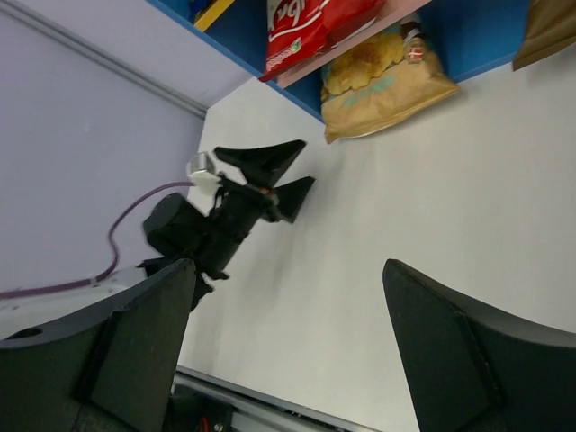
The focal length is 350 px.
Of the point at 398,383 and the point at 54,67, the one sitting further away is the point at 54,67.
The distance between the camera and the point at 130,162 comes out to 91.7 centimeters.
In this image, the depth of the point at 503,170 is roughly 37.8 centimeters.
The point at 140,126 sits deeper in the scene than the point at 320,386, by 47.8 centimeters.
From where the picture was taken, the point at 144,125 is about 95.7 centimeters away.
